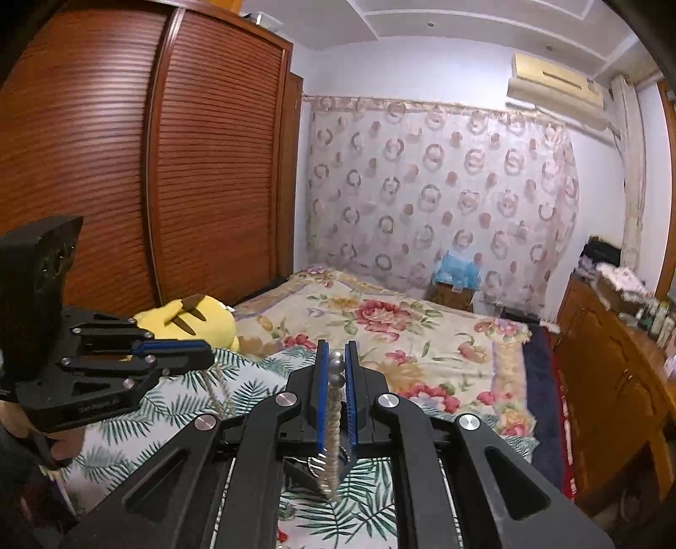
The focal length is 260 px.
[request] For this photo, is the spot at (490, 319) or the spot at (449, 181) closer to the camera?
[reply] spot at (490, 319)
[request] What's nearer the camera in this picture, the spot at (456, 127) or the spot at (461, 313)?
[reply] spot at (461, 313)
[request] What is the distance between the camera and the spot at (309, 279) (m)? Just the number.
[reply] 1.49
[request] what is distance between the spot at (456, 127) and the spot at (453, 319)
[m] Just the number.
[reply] 1.44
